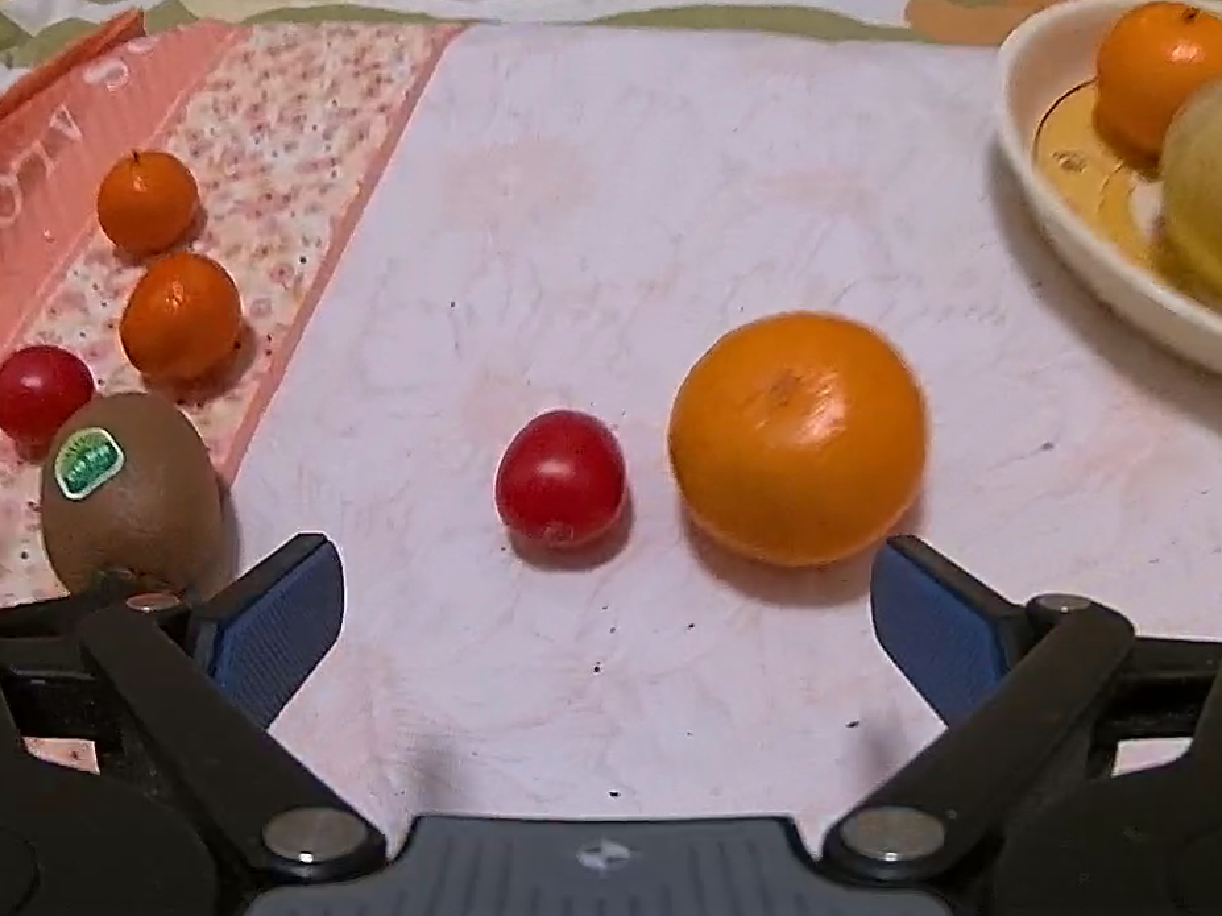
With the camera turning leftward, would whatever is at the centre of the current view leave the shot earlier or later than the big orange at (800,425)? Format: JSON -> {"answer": "later"}
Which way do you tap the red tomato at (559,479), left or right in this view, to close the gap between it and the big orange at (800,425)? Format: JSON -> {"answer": "right"}
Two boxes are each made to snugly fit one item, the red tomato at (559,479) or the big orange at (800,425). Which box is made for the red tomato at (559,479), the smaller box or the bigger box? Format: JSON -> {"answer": "the smaller box"}
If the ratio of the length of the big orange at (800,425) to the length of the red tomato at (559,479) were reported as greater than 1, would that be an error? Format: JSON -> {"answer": "no"}
